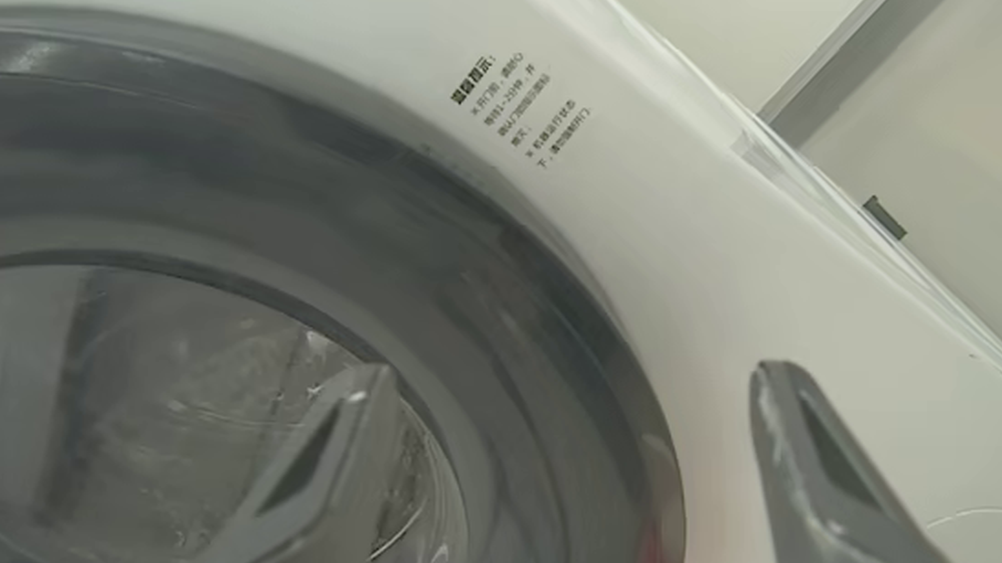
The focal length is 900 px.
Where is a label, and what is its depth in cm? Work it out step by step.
Position in the image: (511, 94)
Edge pixels: (472, 66), (571, 141)
Size in the image = sqrt((571 - 472)^2 + (141 - 66)^2) = 124 px
Physical size ≈ 4.8 cm
Distance from the camera = focal length * physical size / size in the image = 900 * 4.8 / 124 = 34.8 cm
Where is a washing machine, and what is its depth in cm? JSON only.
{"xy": [41, 108], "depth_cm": 30.8}
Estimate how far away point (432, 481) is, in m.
0.443
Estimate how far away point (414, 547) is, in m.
0.465
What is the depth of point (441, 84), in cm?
34.6
